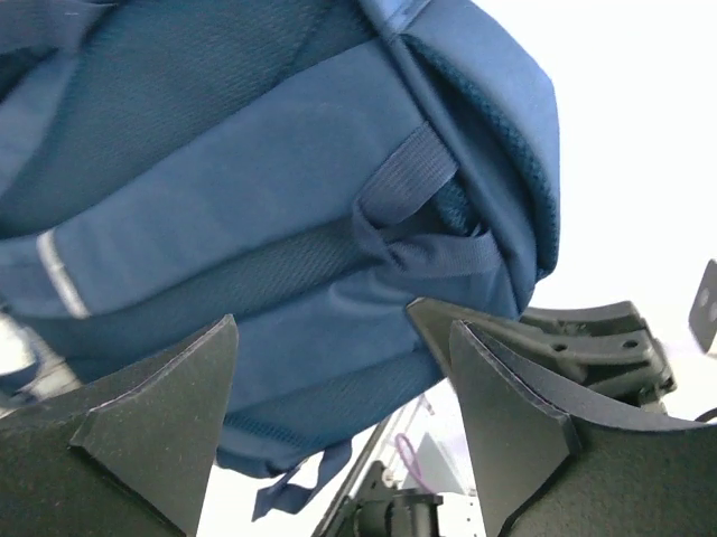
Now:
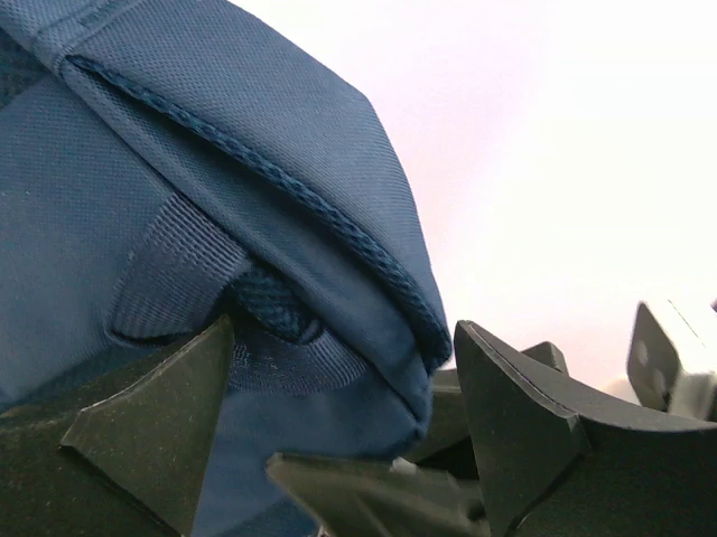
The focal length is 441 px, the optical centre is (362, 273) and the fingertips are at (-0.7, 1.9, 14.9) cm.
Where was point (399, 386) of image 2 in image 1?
[516, 279]
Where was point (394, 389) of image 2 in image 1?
[513, 281]
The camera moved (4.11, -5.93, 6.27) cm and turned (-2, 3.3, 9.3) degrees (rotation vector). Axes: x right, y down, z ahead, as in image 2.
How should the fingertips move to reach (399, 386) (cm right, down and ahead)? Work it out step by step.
In image 1: (516, 279)
Lens distortion: small
Without the rotation = (516, 279) rotated by (2, -3.3, -9.3) degrees = (486, 241)
Disparity in y = 241 - 386 = -145 px
Pixels from centre = 241 - 273 = -32 px
Depth = (focal length * move down - pixels from centre * move ahead) / disparity = (441 * (-5.93) - (-32) * 6.27) / (-145) = (-2615.13 - (-200.64)) / (-145) = -2414.49 / (-145) = 16.7 cm
Right of the camera = (x - centre x) * depth / focal length = (399 - 362) * 16.7 / 441 = 1.4 cm
Down from the camera = (y - centre y) * depth / focal length = (386 - 273) * 16.7 / 441 = 4.3 cm
Offset = (right, down, depth) - fingertips = (1.4, 4.3, 16.7) - (-0.7, 1.9, 14.9) = (2.1, 2.4, 1.8) cm
Would the fingertips close on that exact spot? no
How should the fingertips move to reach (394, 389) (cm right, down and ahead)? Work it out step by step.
In image 1: (513, 281)
Lens distortion: small
Without the rotation = (513, 281) rotated by (2, -3.3, -9.3) degrees = (483, 244)
Disparity in y = 244 - 389 = -145 px
Pixels from centre = 244 - 273 = -29 px
Depth = (focal length * move down - pixels from centre * move ahead) / disparity = (441 * (-5.93) - (-29) * 6.27) / (-145) = (-2615.13 - (-181.83)) / (-145) = -2433.3 / (-145) = 16.8 cm
Right of the camera = (x - centre x) * depth / focal length = (394 - 362) * 16.8 / 441 = 1.2 cm
Down from the camera = (y - centre y) * depth / focal length = (389 - 273) * 16.8 / 441 = 4.4 cm
Offset = (right, down, depth) - fingertips = (1.2, 4.4, 16.8) - (-0.7, 1.9, 14.9) = (1.9, 2.5, 1.9) cm
Would the fingertips close on that exact spot? no
